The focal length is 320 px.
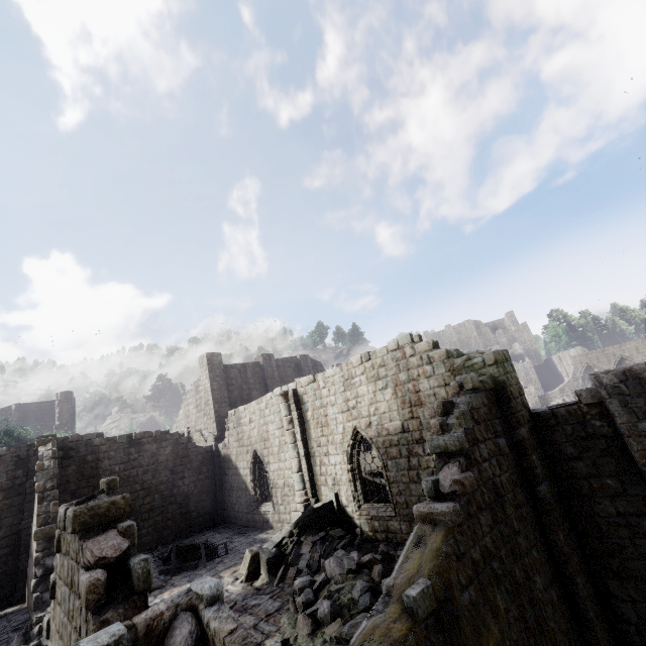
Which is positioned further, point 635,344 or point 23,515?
point 635,344

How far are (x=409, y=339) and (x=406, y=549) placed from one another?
7.07 m

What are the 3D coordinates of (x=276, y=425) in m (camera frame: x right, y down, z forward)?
(-2.57, 5.61, 17.67)

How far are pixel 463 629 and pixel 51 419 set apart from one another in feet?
168

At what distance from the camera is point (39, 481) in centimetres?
1311

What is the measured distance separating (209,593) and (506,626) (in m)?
5.85

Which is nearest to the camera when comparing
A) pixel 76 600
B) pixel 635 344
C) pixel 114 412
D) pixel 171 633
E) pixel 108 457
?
pixel 171 633

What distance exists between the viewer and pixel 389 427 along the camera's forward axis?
1220 centimetres

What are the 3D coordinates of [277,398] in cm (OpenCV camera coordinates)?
(-251, 411, 1766)

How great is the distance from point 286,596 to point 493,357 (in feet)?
30.5

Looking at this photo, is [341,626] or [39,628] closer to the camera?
[341,626]

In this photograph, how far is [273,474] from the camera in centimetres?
1764

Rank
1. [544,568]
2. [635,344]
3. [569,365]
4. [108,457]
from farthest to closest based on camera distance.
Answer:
1. [569,365]
2. [635,344]
3. [108,457]
4. [544,568]

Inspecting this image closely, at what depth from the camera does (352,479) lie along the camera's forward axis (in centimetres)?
1347

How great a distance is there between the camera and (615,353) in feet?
149

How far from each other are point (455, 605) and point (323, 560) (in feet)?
19.9

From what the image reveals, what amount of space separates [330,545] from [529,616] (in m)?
6.61

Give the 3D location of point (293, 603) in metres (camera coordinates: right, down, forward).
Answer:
(-0.77, 7.22, 8.32)

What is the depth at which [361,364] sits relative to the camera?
13.4m

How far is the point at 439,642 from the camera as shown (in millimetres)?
4871

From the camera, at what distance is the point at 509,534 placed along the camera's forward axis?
23.7 ft

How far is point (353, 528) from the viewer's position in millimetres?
13250

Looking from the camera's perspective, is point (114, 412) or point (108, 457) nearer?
point (108, 457)
